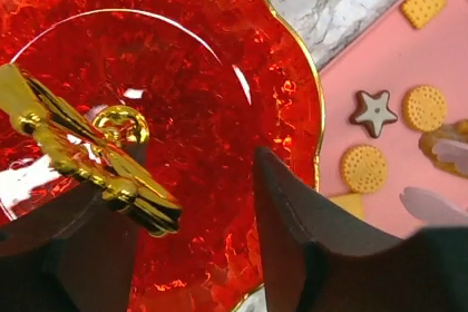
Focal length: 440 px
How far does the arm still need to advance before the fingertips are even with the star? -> It's 18.5 centimetres.
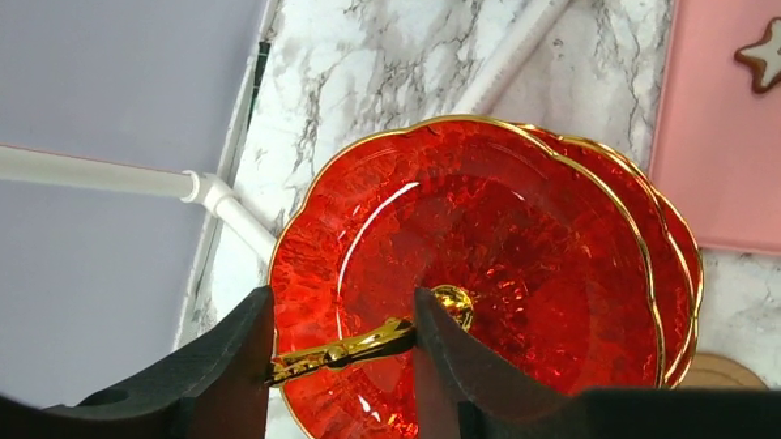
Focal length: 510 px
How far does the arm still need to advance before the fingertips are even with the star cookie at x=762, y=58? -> It's 23.2 centimetres.
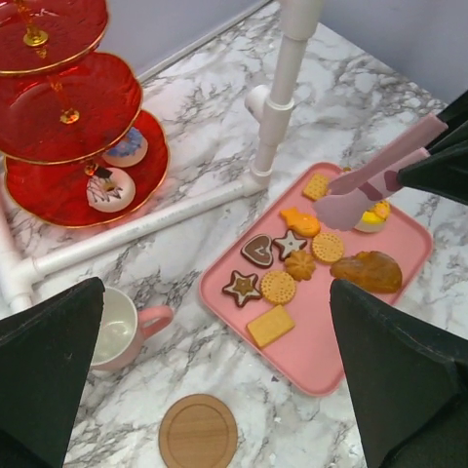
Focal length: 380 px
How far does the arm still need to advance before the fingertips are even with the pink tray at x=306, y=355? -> It's 11.7 centimetres.
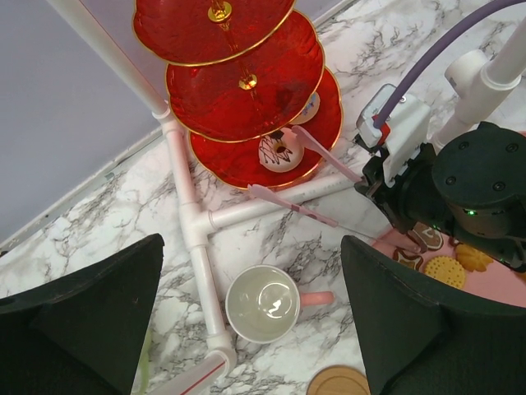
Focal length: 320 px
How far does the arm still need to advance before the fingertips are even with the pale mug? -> It's 9.6 centimetres.
